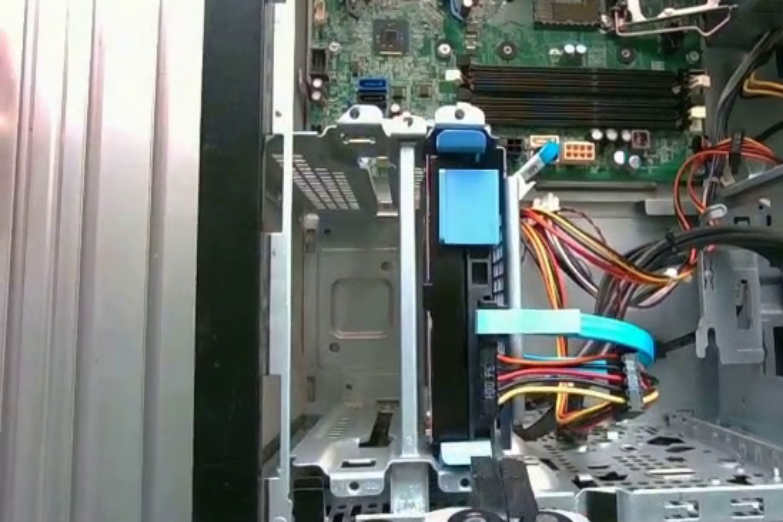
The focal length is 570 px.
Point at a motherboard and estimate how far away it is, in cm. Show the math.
Pixel: (539, 22)
Edge pixels: (311, 50), (702, 50)
Span in the image = 702 - 311 = 391 px
Physical span ≈ 24.4 cm
Depth = focal length · physical span / span in the image = 570 · 24.4 / 391 = 35.6 cm
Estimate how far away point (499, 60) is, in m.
0.35
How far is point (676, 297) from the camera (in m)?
0.36
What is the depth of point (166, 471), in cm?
33.0
